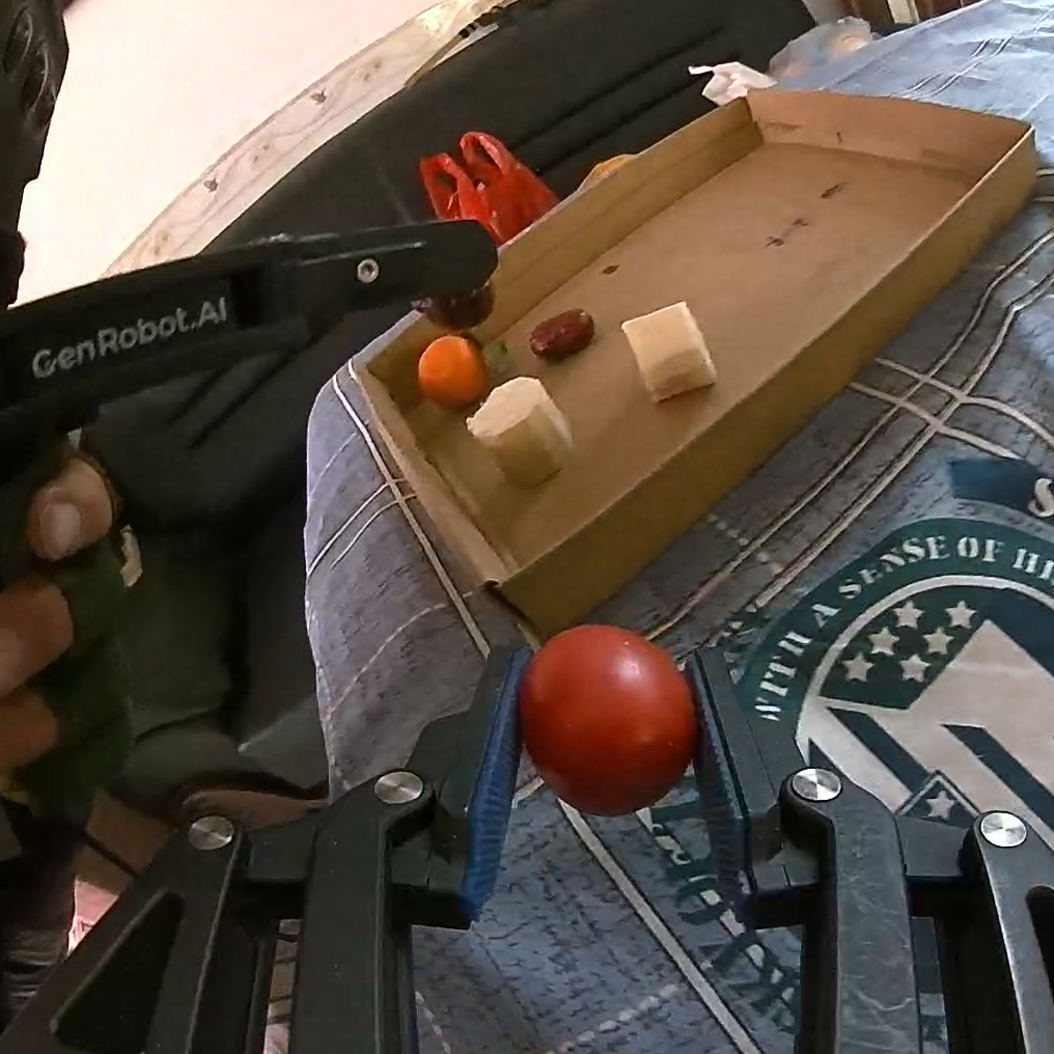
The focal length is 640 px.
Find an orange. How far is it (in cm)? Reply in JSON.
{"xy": [448, 369], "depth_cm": 29.4}
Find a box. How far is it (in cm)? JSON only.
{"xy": [805, 220], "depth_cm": 28.3}
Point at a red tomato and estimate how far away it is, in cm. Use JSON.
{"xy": [610, 721], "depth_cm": 9.7}
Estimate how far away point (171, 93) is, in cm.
92.1
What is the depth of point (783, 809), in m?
0.08
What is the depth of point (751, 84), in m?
0.94
